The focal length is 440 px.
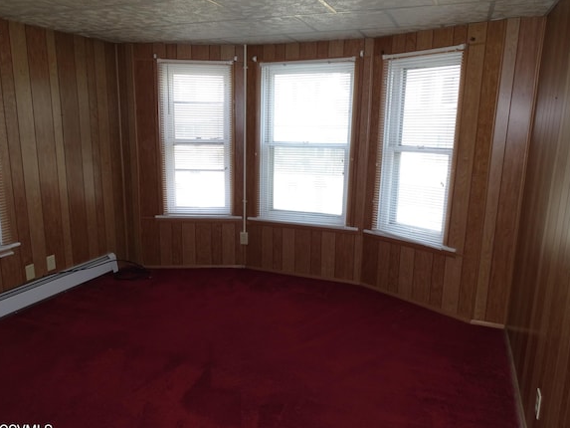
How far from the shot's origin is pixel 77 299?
370 centimetres

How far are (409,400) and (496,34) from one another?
8.18 ft

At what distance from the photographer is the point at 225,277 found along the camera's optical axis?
430 centimetres

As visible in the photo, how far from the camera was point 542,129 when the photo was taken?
8.69 feet

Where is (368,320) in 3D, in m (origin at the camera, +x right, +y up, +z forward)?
(0.65, -0.82, 3.45)

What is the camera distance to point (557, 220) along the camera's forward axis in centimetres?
205

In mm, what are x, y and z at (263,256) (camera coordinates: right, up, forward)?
(-225, -433, 4512)

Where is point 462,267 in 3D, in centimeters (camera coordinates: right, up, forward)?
(137, -41, 345)

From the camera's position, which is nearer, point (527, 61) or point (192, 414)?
point (192, 414)

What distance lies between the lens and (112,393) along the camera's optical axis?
7.99 ft

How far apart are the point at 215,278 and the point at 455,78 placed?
271 centimetres

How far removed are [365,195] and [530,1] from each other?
75.4 inches

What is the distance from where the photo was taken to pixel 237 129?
429 cm

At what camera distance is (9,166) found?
3273 millimetres

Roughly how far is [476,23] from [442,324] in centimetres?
221

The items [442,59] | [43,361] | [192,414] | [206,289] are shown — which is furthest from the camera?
[206,289]

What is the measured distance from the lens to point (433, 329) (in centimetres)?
330

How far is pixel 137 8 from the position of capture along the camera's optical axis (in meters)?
2.84

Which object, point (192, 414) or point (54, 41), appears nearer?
point (192, 414)

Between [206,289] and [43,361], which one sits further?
[206,289]

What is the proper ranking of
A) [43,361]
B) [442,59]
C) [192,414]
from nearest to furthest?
[192,414] < [43,361] < [442,59]

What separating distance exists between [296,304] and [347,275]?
2.41ft

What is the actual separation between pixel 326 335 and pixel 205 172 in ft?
6.80
